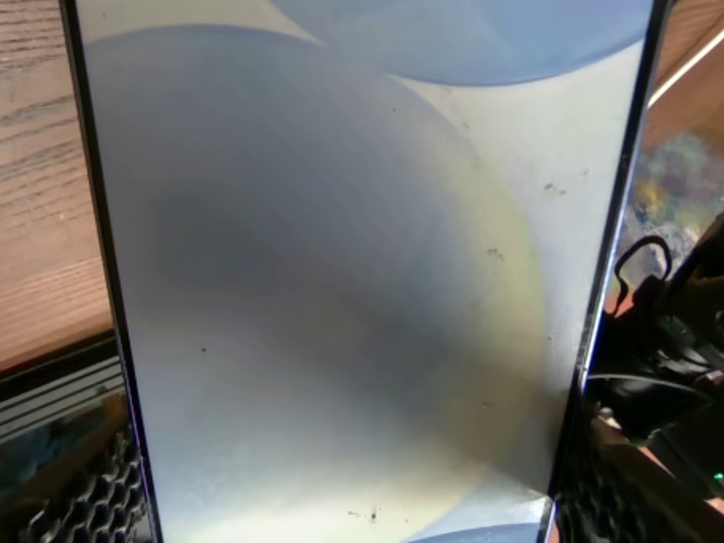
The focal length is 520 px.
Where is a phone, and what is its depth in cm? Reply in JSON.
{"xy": [359, 129], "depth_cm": 7.0}
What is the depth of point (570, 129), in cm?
7.1
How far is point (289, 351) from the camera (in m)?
0.08
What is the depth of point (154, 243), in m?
0.07
